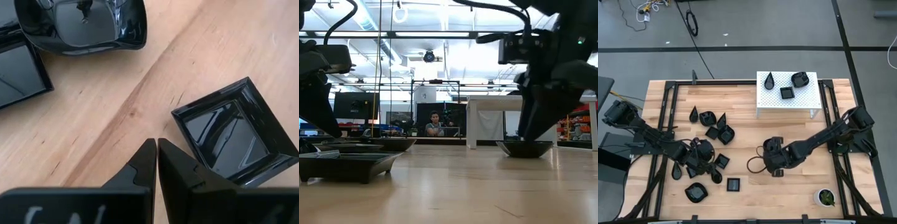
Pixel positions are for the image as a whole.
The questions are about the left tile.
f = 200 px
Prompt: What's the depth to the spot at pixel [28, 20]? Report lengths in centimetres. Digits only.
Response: 13.3

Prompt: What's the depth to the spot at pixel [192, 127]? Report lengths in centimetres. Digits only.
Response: 14.0

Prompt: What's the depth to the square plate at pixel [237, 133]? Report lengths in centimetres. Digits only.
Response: 14.3

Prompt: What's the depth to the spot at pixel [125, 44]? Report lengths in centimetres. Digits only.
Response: 13.6

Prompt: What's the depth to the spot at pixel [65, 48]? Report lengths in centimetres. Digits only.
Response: 13.6

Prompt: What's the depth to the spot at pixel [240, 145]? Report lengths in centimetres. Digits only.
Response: 14.0

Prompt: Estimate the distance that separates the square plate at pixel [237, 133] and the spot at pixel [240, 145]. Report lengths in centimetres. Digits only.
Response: 0.9

